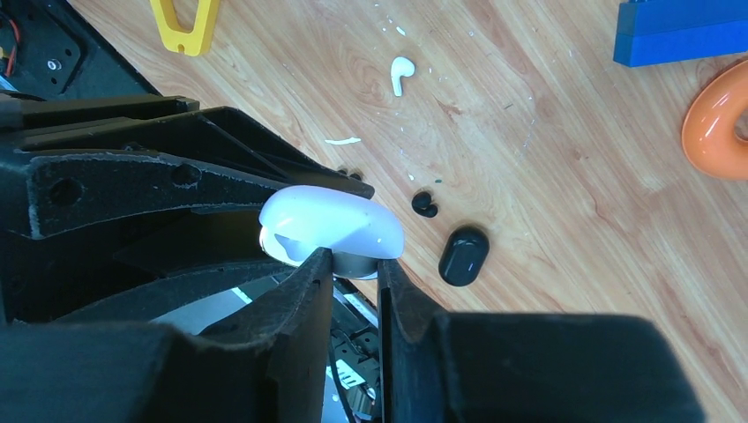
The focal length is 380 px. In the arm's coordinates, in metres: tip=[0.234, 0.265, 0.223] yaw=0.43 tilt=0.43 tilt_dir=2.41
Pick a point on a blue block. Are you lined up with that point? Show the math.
Blue block: at (671, 30)
Where the gripper would land: (409, 121)
Error right in the image ≈ 0.168 m
Error up in the image ≈ 0.073 m
Image right, in the arm's axes = (cos(yaw), sin(yaw)) = (cos(0.43), sin(0.43)) = (0.909, 0.417)
Image up, in the arm's axes = (-sin(yaw), cos(yaw)) = (-0.417, 0.909)
Move = error right × image right + error up × image up = 0.168 × (0.909, 0.417) + 0.073 × (-0.417, 0.909) = (0.122, 0.136) m
Goal = tip + move = (0.234, 0.265) + (0.122, 0.136) = (0.356, 0.401) m
Length of the move = √(0.122² + 0.136²) = 0.183 m
Lined up (within 0.02 m)? 0.183 ≥ 0.02, so no
